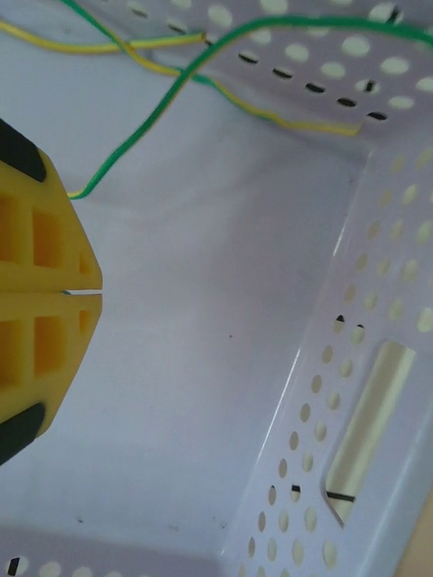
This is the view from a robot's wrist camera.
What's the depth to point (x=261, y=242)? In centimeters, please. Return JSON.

{"result_cm": 17.2}

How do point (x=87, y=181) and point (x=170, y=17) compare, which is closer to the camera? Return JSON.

{"result": "point (x=170, y=17)"}

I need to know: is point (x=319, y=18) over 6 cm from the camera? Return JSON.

{"result": true}

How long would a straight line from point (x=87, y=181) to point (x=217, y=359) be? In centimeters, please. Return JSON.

{"result_cm": 10.3}

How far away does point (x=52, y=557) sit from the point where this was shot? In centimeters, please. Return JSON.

{"result_cm": 17.2}

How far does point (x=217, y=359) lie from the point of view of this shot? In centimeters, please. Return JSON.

{"result_cm": 17.9}

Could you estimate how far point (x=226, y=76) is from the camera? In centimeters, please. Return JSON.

{"result_cm": 15.7}

